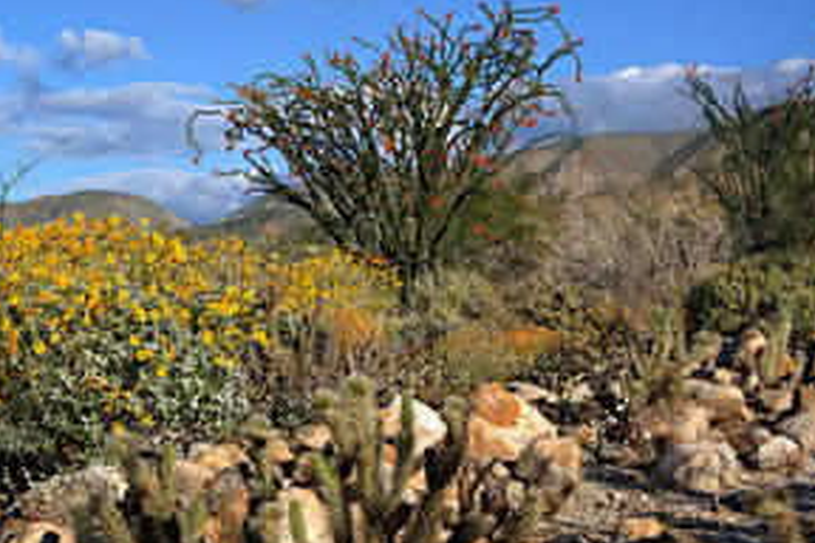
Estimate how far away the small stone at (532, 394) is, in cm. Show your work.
Opposite edges: (506, 387), (558, 399)
Actual span: about 36.6 cm
Apparent span = sqrt((558 - 506)^2 + (399 - 387)^2) = 53 px
Focal length: about 990 px
Distance = focal length * actual span / apparent span = 990 * 36.6 / 53 = 683.7 cm
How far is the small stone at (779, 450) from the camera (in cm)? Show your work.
Opposite edges: (753, 453), (801, 452)
Actual span: about 27.3 cm
Apparent span = sqrt((801 - 753)^2 + (453 - 452)^2) = 48 px
Distance = focal length * actual span / apparent span = 990 * 27.3 / 48 = 563.1 cm
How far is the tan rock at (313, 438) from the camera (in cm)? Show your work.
Opposite edges: (293, 437), (332, 437)
Actual span: about 23.5 cm
Apparent span = 332 - 293 = 39 px
Distance = focal length * actual span / apparent span = 990 * 23.5 / 39 = 596.5 cm
